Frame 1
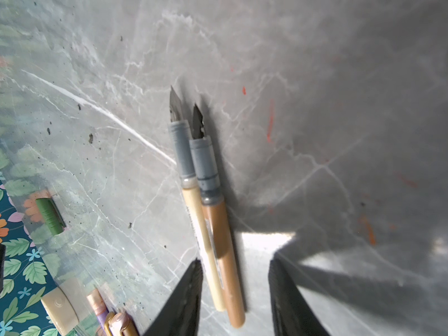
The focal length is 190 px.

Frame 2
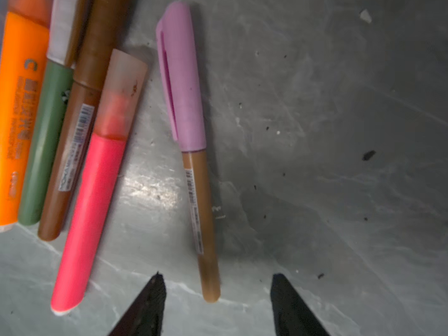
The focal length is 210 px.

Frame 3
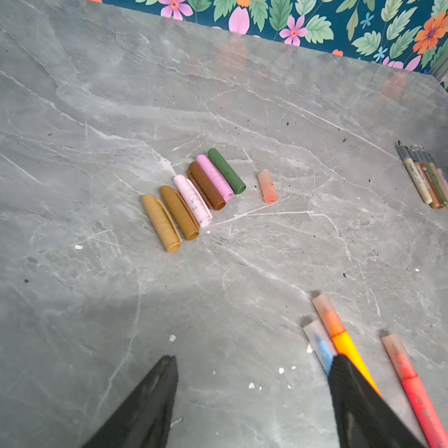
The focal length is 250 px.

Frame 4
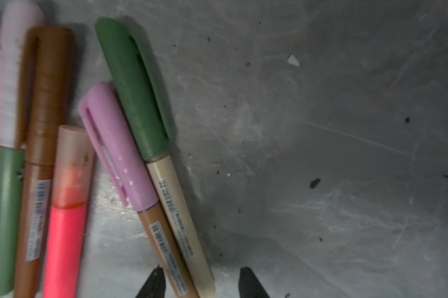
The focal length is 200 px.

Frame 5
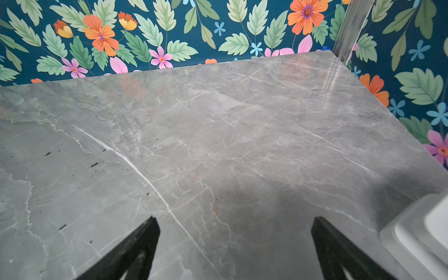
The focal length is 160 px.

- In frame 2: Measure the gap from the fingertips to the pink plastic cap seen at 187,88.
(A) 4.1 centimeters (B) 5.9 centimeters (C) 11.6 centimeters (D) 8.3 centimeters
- D
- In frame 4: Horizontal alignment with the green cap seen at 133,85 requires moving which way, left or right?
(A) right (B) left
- B
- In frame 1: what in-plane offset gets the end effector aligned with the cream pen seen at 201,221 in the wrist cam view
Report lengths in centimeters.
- Left by 1.6 centimeters and up by 1.8 centimeters.
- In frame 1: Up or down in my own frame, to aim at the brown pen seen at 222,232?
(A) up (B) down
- A
